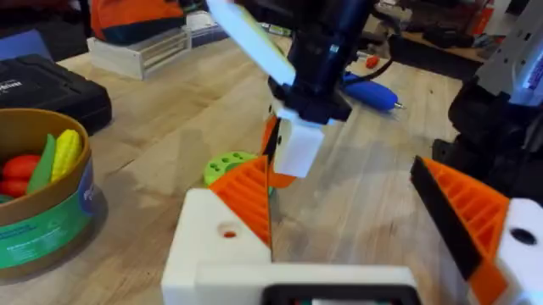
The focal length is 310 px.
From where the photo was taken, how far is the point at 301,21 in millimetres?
261

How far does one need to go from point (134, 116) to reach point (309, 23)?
340 mm

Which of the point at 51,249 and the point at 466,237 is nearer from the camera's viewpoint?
the point at 466,237

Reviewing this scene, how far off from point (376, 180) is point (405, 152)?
107 mm

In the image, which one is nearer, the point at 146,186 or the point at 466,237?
the point at 466,237

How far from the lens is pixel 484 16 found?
2.109 meters

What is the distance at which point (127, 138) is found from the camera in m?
0.442

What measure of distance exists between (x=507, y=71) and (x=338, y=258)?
28.5 cm

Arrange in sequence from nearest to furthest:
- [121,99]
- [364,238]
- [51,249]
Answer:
[51,249]
[364,238]
[121,99]

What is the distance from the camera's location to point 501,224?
0.128 m

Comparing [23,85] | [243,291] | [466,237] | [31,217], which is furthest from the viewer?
[23,85]

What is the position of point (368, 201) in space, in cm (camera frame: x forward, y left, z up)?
(41.3, -13.3, -6.1)

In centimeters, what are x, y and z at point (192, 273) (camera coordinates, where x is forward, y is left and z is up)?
(12.5, 3.1, -4.8)

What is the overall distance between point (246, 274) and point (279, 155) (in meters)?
0.201

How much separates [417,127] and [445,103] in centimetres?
17.6

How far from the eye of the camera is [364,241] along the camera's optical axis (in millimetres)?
358

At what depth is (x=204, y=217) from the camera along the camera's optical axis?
0.156 m

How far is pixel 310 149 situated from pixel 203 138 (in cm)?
22.0

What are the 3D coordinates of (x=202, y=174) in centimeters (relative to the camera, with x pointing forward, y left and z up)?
(40.6, 8.8, -2.5)

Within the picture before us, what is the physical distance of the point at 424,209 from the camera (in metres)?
0.415

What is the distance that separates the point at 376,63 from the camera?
83.4 cm

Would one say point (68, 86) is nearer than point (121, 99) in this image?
Yes

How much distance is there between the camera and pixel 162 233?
32.7cm
